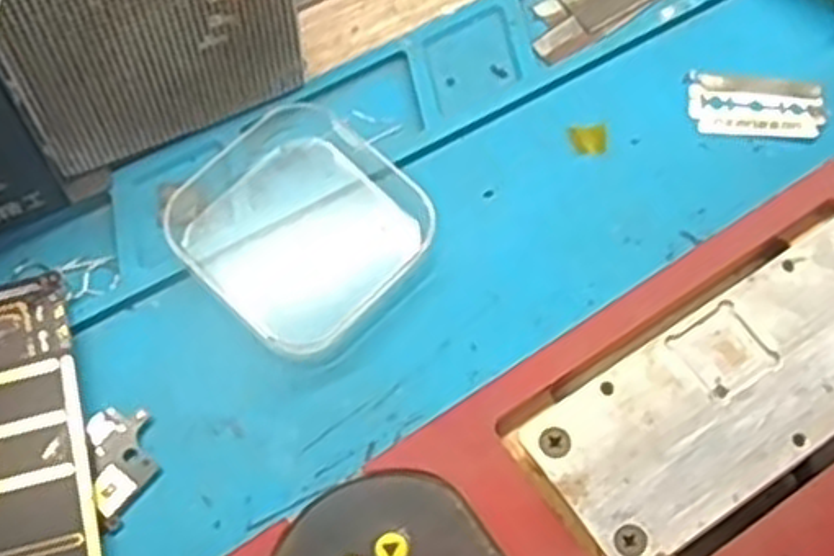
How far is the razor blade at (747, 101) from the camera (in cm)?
32.4
